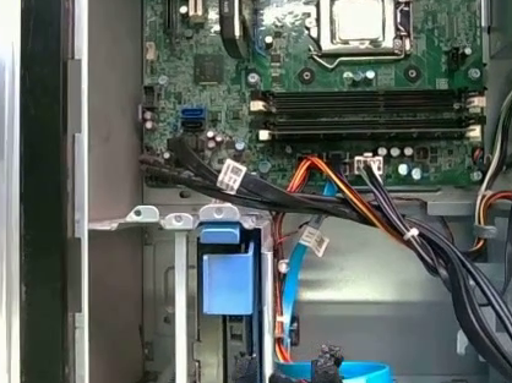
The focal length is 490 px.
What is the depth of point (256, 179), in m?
0.282
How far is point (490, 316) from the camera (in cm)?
27.6
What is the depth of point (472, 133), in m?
0.322
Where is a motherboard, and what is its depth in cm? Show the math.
Pixel: (314, 15)
Edge pixels: (145, 38), (480, 38)
Apparent size = 480 - 145 = 335 px
Physical size ≈ 24.2 cm
Distance from the camera = focal length × physical size / apparent size = 490 × 24.2 / 335 = 35.4 cm
